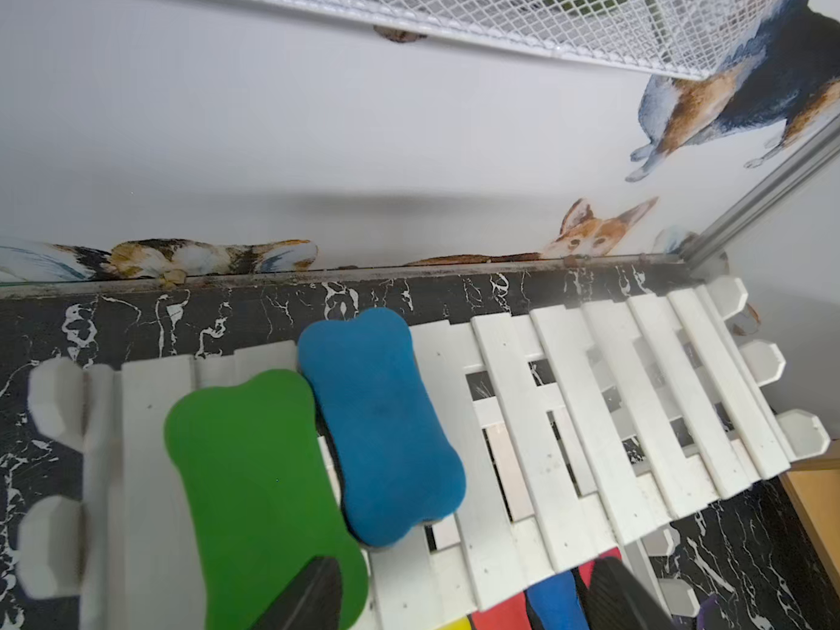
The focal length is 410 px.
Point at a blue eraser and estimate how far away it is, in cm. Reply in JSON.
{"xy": [402, 468], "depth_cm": 12.2}
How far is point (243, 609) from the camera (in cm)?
9.9
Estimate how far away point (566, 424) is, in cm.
17.3
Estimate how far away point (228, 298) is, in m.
0.43
